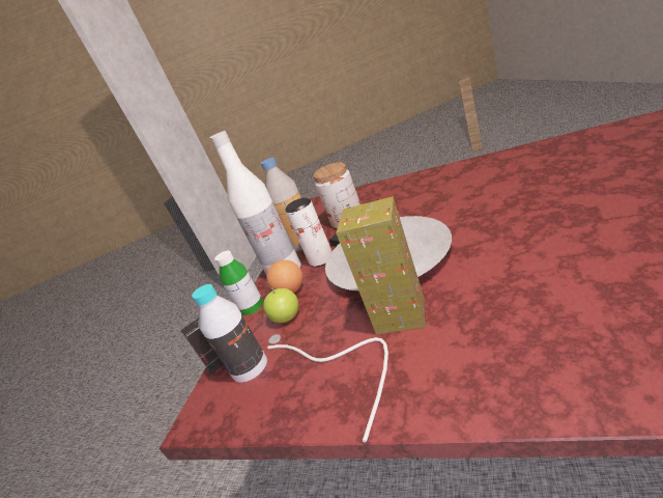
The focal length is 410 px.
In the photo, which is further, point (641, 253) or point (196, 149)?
point (196, 149)

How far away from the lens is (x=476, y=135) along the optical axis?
2.565 metres

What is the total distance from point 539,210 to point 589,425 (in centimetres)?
42.7

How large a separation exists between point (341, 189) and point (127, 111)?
1.280 metres

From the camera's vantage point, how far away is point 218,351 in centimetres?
58.7

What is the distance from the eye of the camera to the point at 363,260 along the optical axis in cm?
53.4

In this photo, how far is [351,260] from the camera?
53.7cm

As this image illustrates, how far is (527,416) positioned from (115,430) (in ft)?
5.314

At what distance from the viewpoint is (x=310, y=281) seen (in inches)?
31.09

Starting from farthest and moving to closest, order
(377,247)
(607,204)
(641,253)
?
(607,204) > (641,253) > (377,247)

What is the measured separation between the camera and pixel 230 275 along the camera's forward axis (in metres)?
0.727

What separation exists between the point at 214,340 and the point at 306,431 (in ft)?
0.586

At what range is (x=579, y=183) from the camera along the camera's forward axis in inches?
29.64

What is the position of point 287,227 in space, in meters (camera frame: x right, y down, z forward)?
(-0.096, -0.046, 0.893)

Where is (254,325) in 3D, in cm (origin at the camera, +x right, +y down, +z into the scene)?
(-13.8, 13.6, 73.1)

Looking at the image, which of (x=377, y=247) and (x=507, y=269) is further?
(x=507, y=269)

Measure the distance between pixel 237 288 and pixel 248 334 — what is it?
15.5cm

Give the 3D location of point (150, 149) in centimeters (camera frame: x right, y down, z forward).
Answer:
(-78.8, -43.1, 178.7)

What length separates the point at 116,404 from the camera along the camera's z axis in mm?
1697

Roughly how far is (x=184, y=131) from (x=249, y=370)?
5.629 feet

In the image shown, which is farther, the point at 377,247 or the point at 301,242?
the point at 301,242

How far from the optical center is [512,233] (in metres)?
0.693

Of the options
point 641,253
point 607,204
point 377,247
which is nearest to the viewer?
point 377,247
